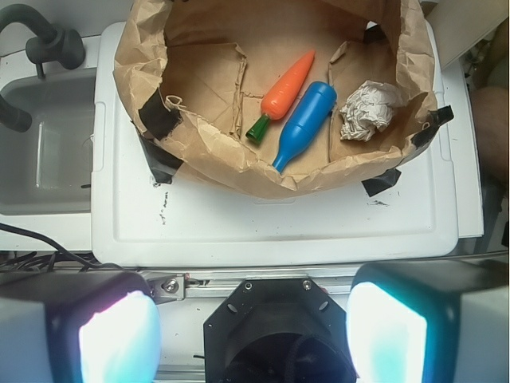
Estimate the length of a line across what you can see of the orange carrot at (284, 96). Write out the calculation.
Real size ≈ 2.8 cm
Edges: (272, 87), (292, 102)
Apparent size = √((292 - 272)² + (102 - 87)²) = 25 px
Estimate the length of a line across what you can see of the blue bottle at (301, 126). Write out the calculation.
Real size ≈ 3.2 cm
Edges: (289, 119), (315, 135)
Apparent size = √((315 - 289)² + (135 - 119)²) = 31 px
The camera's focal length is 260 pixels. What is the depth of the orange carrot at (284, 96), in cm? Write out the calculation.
Depth = focal length · real size / apparent size = 260 · 2.8 / 25 = 29.1 cm
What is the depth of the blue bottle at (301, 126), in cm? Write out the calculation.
Depth = focal length · real size / apparent size = 260 · 3.2 / 31 = 26.8 cm
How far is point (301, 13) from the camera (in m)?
0.29
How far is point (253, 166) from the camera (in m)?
0.16
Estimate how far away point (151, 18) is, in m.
0.20
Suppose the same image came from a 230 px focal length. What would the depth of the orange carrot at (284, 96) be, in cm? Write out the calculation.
Depth = focal length · real size / apparent size = 230 · 2.8 / 25 = 25.8 cm
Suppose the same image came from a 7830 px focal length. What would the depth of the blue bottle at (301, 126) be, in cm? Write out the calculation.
Depth = focal length · real size / apparent size = 7830 · 3.2 / 31 = 808.3 cm
